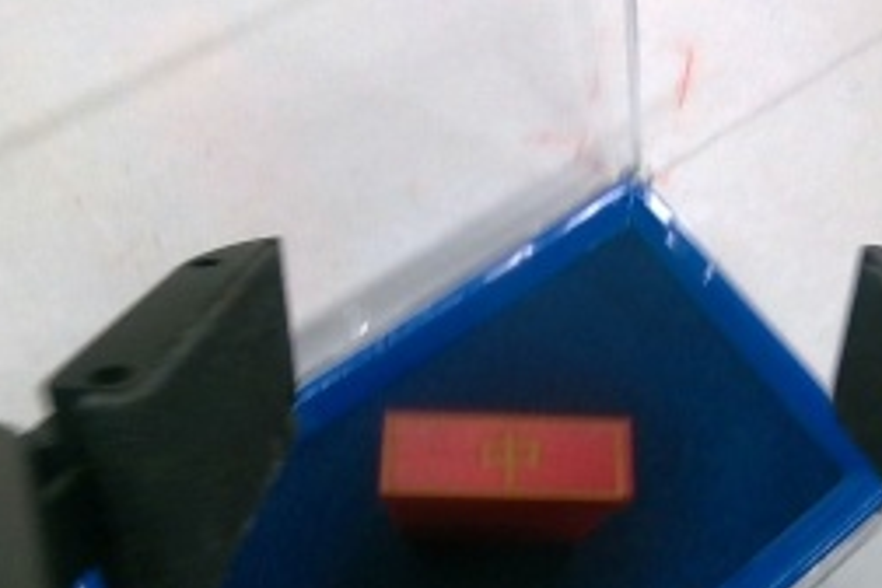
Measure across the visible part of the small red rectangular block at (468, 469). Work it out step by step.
Actual size ≈ 3.3 cm
Opposite edges: (379, 465), (631, 479)
Apparent size = √((631 − 379)² + (479 − 465)²) = 252 px
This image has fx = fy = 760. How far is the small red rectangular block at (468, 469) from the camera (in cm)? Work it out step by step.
Distance = focal length × actual size ÷ apparent size = 760 × 3.3 ÷ 252 = 10.0 cm
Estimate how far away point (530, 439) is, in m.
0.102
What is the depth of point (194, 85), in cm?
18.1
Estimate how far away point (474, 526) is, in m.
0.123
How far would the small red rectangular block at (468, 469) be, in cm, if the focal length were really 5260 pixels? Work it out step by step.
Distance = focal length × actual size ÷ apparent size = 5260 × 3.3 ÷ 252 = 68.9 cm
